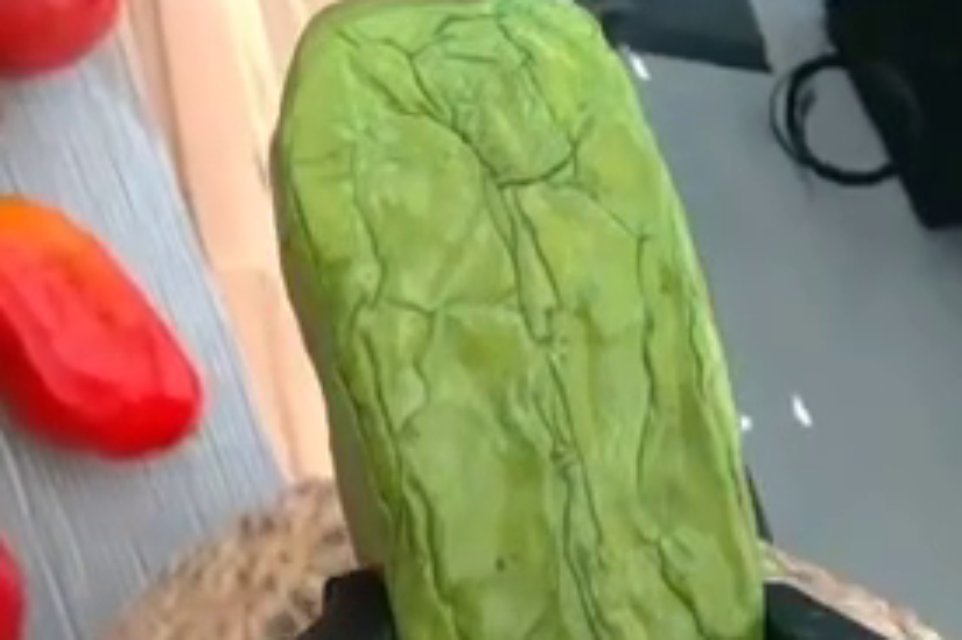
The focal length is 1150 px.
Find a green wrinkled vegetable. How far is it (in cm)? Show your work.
Location: (543, 459)
Edges: (373, 567), (754, 493)
Size in the image = sqrt((754 - 373)**2 + (567 - 493)**2) = 388 px
Physical size ~ 3.3 cm
Depth = focal length * physical size / size in the image = 1150 * 3.3 / 388 = 9.8 cm
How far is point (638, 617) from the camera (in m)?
0.093
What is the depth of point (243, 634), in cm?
29.2
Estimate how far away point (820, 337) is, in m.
2.173
